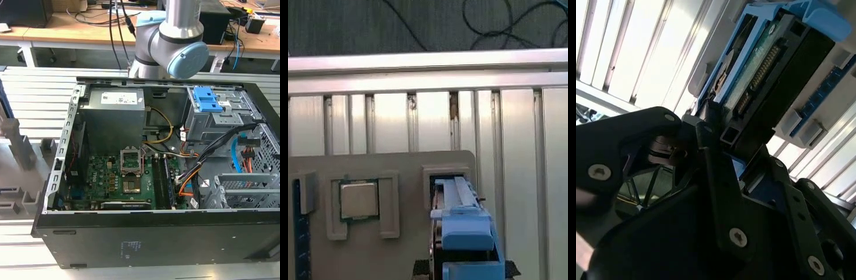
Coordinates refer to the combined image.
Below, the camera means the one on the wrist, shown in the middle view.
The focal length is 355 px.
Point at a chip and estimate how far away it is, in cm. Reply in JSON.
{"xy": [359, 200], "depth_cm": 31.6}
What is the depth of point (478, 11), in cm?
118.6
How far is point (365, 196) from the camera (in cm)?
31.7
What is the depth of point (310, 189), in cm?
31.5
